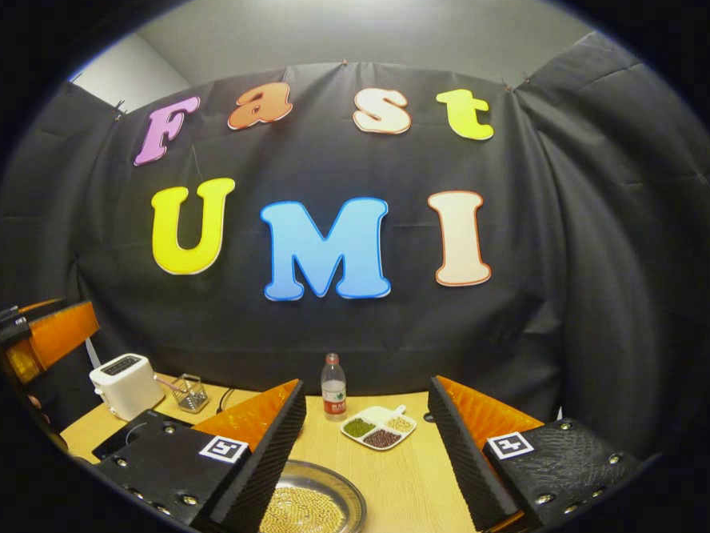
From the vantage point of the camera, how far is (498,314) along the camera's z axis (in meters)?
0.66

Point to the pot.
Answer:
(354, 502)

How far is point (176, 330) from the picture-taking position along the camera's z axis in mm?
647

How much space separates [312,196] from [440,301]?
18.86 inches

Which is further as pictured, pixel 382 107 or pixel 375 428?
pixel 382 107

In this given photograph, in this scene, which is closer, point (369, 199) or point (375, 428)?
point (375, 428)

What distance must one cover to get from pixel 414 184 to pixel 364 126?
0.26 meters

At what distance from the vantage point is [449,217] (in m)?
0.67

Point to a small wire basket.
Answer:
(190, 392)

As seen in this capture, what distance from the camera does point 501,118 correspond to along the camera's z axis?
2.127 ft

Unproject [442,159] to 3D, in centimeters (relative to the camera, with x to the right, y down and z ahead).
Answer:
(25.4, -36.0, 66.3)

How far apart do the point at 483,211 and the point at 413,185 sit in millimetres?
222

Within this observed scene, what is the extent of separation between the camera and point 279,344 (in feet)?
2.24

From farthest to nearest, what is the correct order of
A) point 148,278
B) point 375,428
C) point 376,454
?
1. point 148,278
2. point 375,428
3. point 376,454

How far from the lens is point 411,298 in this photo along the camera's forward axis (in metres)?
0.68

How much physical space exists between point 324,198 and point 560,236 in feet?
2.41

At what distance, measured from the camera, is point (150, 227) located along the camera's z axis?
62.4 centimetres

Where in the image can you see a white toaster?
(125,384)

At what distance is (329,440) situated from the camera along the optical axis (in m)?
0.48

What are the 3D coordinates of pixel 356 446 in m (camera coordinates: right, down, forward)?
(-0.002, 0.469, 0.454)
